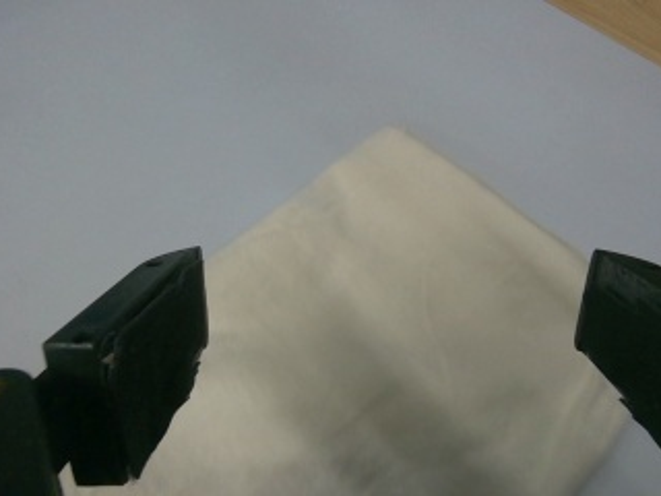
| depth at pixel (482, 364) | 7.1 in |
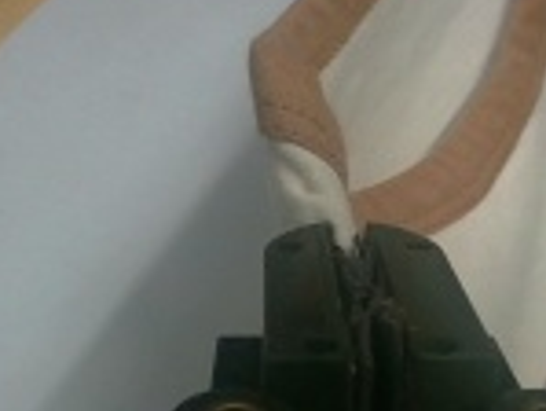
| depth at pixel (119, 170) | 12.3 in |
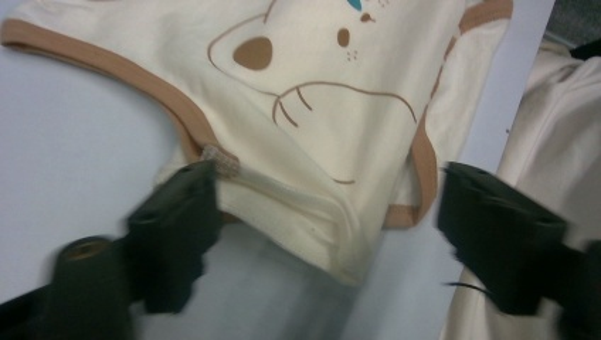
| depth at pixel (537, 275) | 2.5 in |
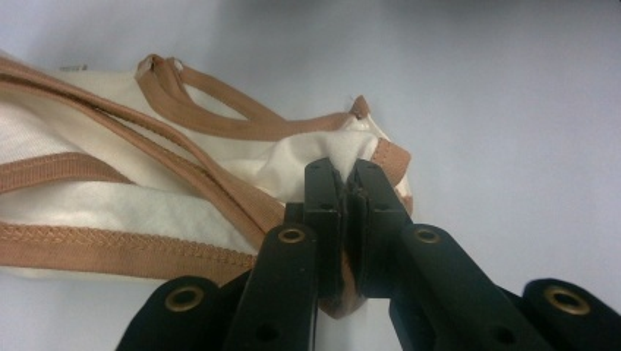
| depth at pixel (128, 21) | 8.8 in |
